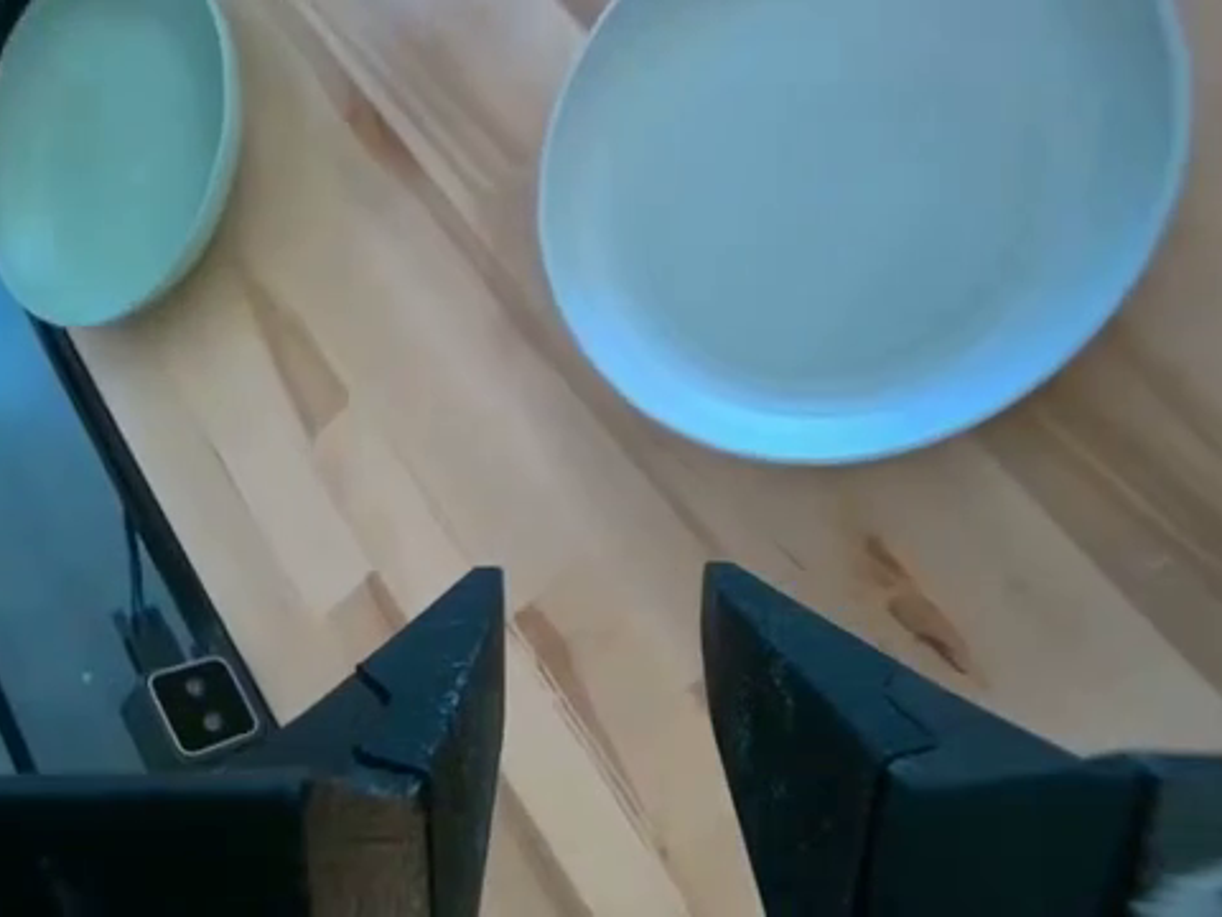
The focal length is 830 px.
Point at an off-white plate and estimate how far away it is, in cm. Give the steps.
Pixel: (859, 179)
Opposite edges: (540, 231), (1162, 231)
Size in pixels = 1162 - 540 = 622 px
True size: about 19.3 cm
Distance = focal length * true size / size in pixels = 830 * 19.3 / 622 = 25.8 cm
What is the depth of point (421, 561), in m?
0.363
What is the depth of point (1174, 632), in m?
0.243
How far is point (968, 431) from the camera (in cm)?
26.8
